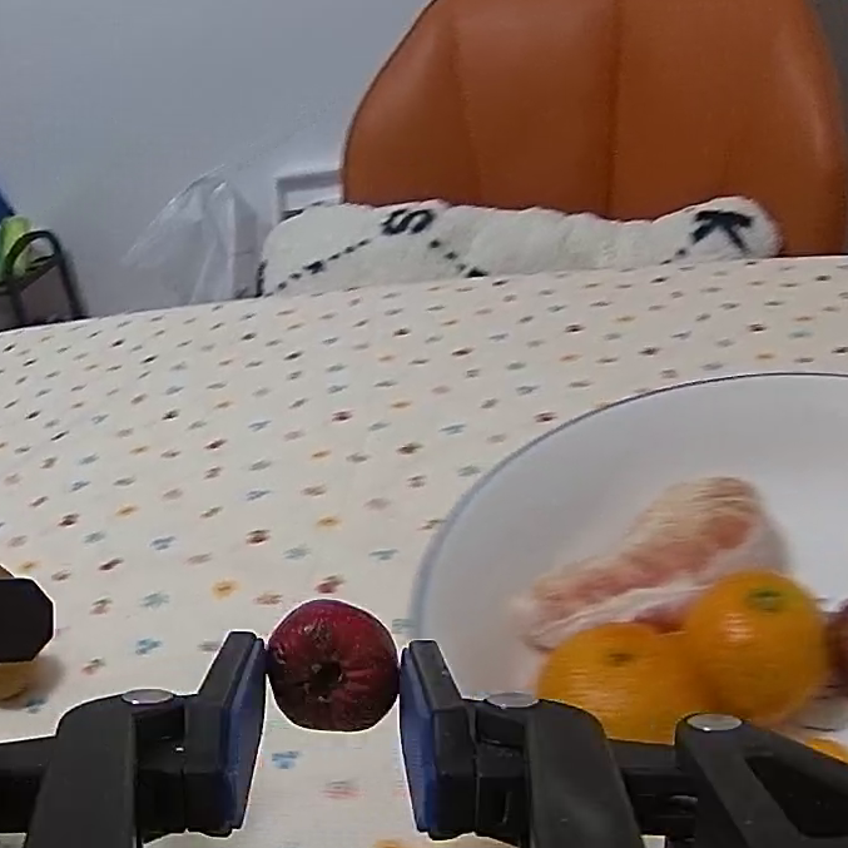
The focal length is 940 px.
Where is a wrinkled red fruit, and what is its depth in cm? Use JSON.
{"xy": [328, 649], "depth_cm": 12.9}
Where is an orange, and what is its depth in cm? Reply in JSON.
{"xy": [753, 633], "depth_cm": 19.4}
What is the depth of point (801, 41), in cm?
60.1
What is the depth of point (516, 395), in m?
0.39
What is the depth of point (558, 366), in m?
0.41
